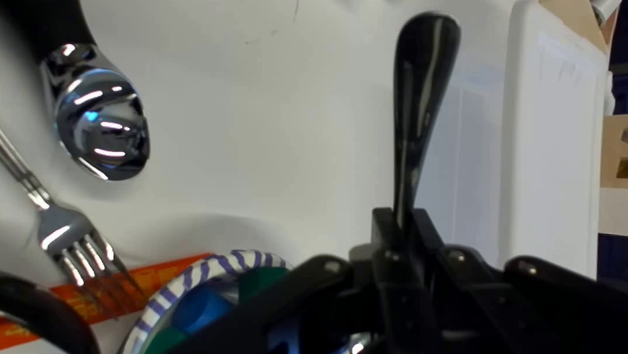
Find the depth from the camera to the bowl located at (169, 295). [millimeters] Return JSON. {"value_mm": 236}
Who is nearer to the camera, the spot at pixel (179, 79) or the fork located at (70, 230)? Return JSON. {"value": "fork located at (70, 230)"}
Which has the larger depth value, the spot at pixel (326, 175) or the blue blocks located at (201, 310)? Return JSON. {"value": "spot at pixel (326, 175)"}
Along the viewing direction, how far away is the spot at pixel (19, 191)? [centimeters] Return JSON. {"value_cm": 22.3}
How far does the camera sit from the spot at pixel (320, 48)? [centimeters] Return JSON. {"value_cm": 35.7}
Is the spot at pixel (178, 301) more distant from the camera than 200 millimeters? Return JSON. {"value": true}
